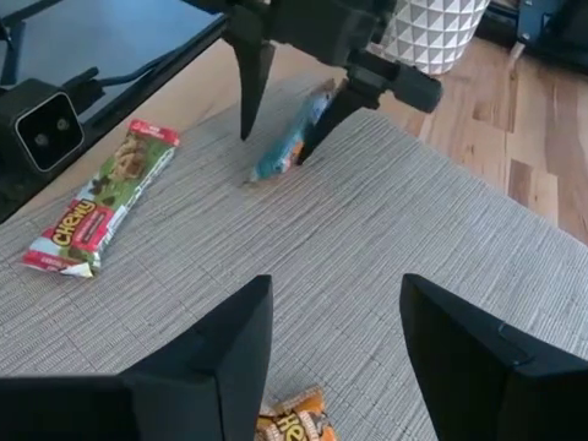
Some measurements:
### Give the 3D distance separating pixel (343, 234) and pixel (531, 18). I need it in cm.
43.2 cm.

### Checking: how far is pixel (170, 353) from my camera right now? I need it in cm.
6.5 cm.

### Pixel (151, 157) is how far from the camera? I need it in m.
0.287 m.

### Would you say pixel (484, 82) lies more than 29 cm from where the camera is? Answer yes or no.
Yes.

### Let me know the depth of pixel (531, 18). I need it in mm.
497 mm.

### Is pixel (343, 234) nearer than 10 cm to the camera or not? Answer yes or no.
No.

